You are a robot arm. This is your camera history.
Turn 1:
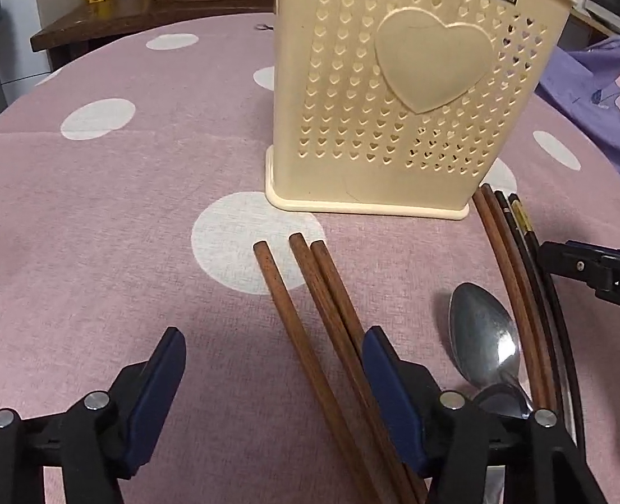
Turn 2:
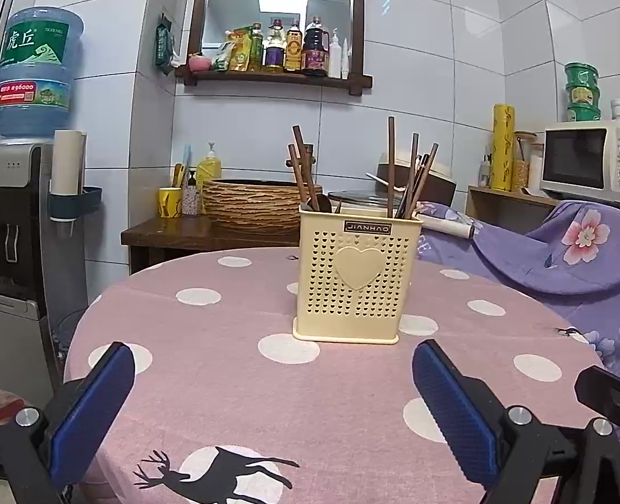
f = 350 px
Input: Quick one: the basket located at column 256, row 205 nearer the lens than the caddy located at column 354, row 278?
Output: no
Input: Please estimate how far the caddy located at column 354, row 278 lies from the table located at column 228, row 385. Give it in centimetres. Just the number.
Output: 18.1
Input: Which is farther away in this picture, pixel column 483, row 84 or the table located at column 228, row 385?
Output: pixel column 483, row 84
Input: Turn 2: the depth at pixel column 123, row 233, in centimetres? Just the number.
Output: 87.9
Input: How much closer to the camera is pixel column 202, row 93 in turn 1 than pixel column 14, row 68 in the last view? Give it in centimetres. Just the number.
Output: 28.5
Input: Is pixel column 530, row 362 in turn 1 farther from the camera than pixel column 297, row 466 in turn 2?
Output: no
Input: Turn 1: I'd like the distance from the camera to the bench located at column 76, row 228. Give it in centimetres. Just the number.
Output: 16.5
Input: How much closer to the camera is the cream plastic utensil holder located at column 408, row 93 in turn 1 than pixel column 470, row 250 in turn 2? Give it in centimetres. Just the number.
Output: 77.6
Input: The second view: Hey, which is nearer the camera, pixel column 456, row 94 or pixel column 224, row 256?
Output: pixel column 224, row 256
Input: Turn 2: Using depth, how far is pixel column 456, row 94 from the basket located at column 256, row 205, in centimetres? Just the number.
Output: 106.1
